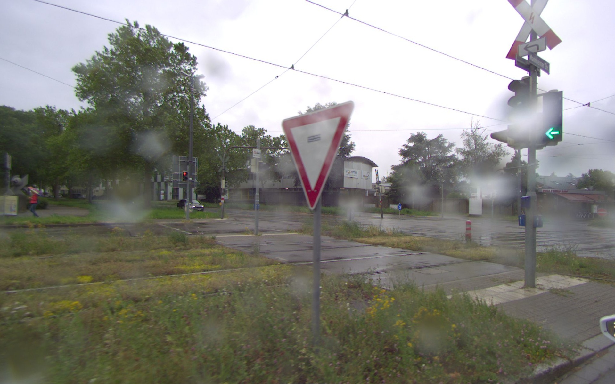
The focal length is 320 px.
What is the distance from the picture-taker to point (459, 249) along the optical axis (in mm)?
9455

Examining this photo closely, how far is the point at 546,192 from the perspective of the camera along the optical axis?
162 feet

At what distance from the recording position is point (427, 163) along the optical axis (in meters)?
71.4

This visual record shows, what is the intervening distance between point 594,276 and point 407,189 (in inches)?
1700

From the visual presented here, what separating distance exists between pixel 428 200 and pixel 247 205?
29.0 metres

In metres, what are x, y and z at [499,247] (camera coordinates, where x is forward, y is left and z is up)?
(9.90, -5.96, -1.60)

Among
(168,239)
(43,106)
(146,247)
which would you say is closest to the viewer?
(146,247)

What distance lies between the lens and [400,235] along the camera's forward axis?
12.5 meters

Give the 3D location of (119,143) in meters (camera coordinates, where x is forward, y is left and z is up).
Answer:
(32.18, 19.43, 5.00)

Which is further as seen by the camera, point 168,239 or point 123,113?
point 123,113

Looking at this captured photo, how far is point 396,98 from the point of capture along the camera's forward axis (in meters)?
2.11

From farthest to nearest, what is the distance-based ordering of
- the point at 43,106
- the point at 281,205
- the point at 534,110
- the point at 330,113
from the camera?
1. the point at 43,106
2. the point at 534,110
3. the point at 281,205
4. the point at 330,113

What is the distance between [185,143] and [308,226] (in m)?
31.8

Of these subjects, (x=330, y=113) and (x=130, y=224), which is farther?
(x=130, y=224)

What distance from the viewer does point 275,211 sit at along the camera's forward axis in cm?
247

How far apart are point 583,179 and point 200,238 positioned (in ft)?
211

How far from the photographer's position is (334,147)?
2160 millimetres

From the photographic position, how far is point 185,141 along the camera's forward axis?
103 feet

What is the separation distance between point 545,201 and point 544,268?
2108 inches

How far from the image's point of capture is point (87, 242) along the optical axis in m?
8.43

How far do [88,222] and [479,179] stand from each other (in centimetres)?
4656

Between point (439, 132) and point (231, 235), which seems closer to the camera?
point (231, 235)

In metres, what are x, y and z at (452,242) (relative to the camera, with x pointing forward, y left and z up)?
(10.99, -4.96, -1.60)
